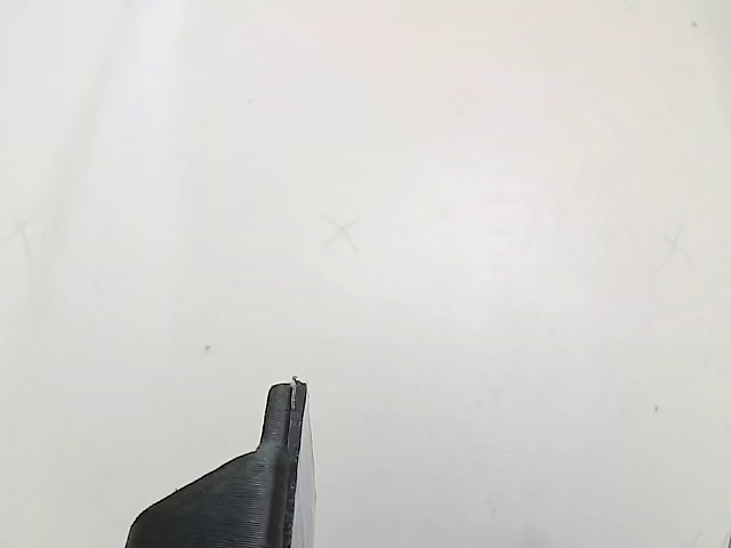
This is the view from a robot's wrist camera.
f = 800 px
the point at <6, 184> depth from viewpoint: 9.0 in
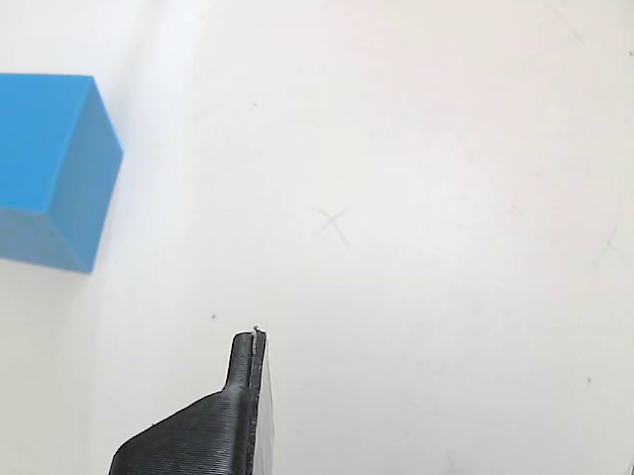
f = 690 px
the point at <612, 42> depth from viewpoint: 11.0 in
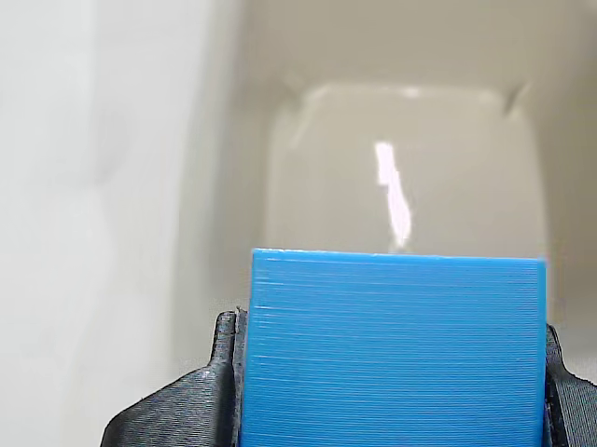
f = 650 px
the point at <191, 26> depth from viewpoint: 14.1 in
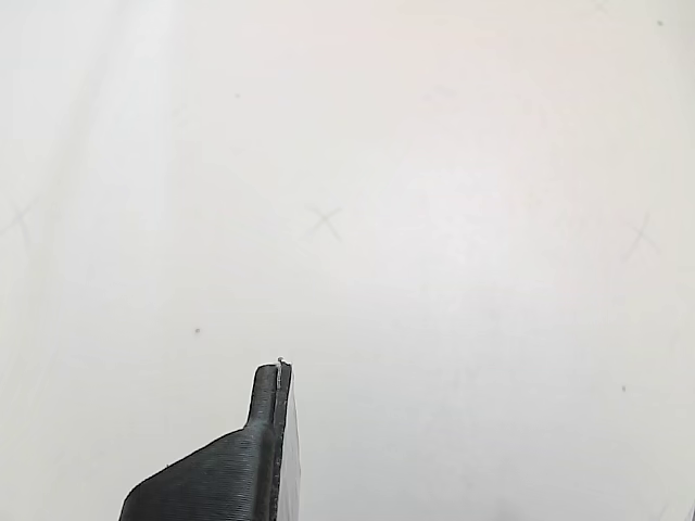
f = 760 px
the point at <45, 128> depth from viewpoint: 9.5 in
